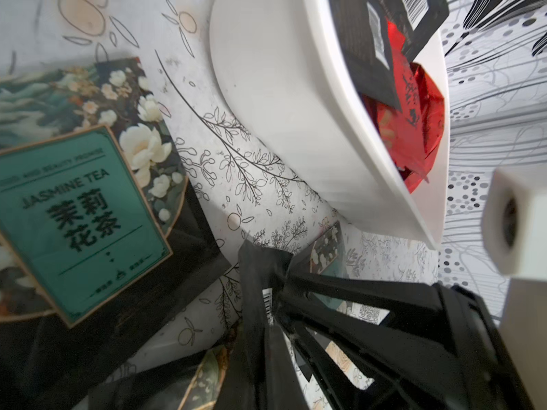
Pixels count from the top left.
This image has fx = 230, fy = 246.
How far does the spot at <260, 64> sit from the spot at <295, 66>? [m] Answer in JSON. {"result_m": 0.016}
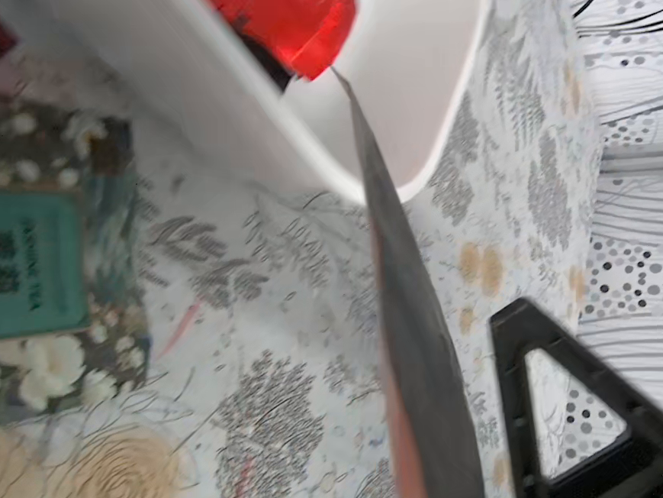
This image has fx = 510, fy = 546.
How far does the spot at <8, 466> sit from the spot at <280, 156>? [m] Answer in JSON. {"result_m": 0.107}
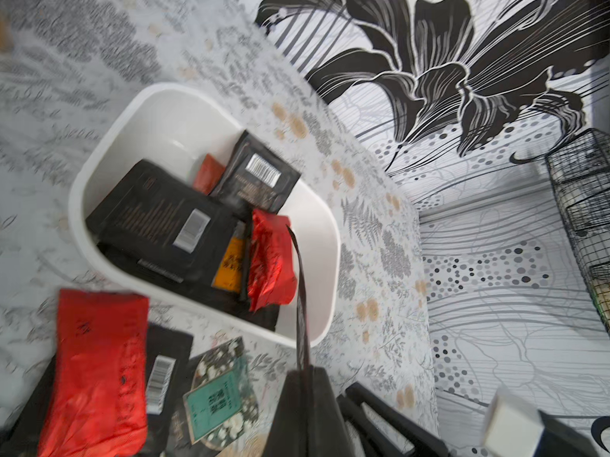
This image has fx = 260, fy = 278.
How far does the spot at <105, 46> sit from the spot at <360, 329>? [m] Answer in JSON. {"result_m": 0.460}
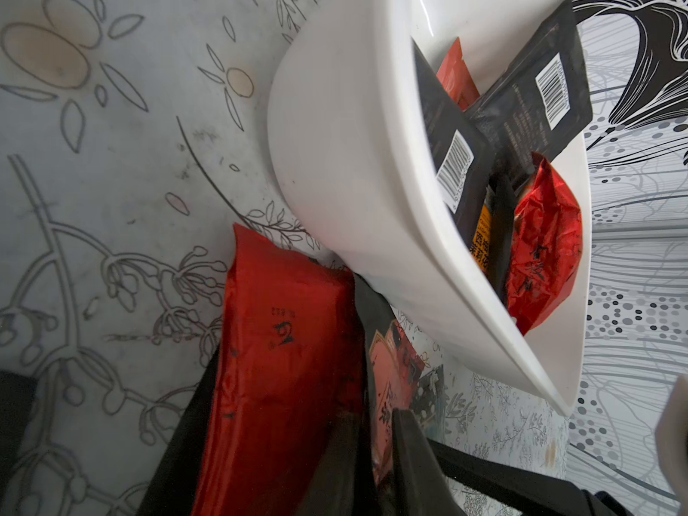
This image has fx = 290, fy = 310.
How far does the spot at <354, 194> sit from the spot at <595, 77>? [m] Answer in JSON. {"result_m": 0.533}
